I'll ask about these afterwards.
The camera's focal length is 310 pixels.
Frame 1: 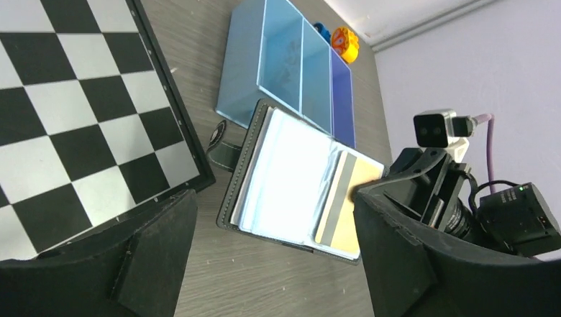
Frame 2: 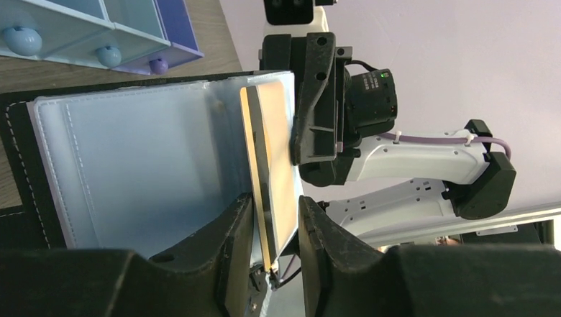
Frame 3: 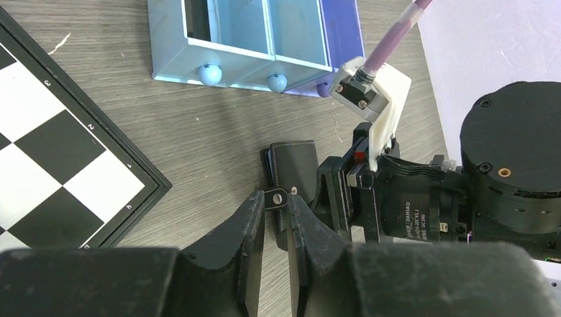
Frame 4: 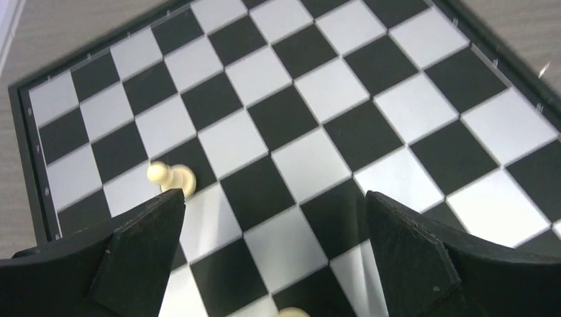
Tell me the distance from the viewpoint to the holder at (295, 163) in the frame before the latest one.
0.332m
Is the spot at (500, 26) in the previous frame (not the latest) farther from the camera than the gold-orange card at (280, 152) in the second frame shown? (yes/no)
yes
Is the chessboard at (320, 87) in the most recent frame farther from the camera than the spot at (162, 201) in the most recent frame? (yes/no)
yes
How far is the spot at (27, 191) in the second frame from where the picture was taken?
0.108m
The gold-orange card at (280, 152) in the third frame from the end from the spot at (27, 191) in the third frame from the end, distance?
0.106m
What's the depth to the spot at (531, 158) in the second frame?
0.763m
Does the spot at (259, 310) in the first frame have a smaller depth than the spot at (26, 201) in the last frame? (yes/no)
no
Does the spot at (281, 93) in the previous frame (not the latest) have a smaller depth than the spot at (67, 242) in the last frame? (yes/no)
no
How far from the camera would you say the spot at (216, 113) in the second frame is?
0.134m
